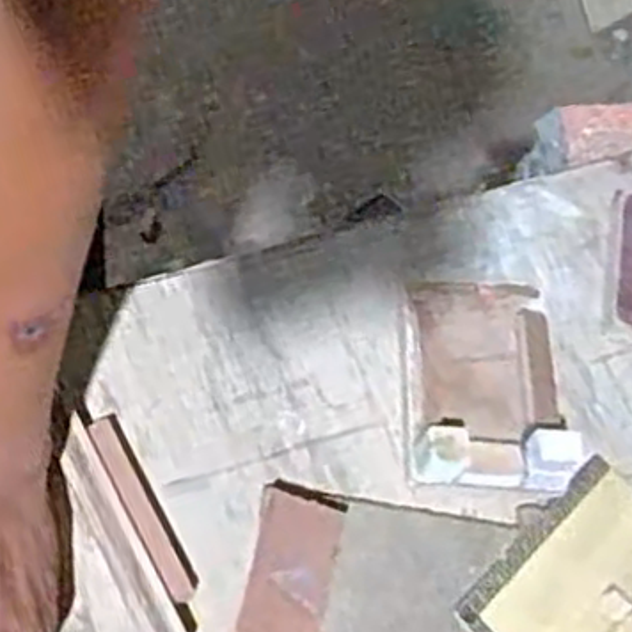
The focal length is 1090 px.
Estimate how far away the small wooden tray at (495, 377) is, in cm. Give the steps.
Opposite edges: (495, 285), (495, 490)
Physical size ≈ 10.7 cm
Apparent size = 490 − 285 = 205 px
Depth = focal length × physical size ÷ apparent size = 1090 × 10.7 ÷ 205 = 56.9 cm
